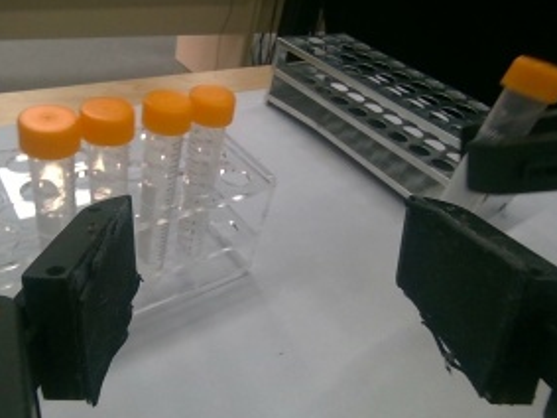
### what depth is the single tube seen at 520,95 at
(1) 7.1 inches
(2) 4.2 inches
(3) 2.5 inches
(1) 7.1 inches

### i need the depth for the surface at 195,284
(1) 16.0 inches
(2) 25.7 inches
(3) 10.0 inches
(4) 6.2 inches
(3) 10.0 inches

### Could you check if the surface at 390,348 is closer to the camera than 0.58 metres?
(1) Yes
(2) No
(1) Yes

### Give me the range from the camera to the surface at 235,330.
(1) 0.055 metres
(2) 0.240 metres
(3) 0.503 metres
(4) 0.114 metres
(2) 0.240 metres

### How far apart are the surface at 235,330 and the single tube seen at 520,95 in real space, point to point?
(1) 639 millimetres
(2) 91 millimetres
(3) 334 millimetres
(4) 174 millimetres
(4) 174 millimetres

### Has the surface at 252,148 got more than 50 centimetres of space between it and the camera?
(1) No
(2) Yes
(1) No

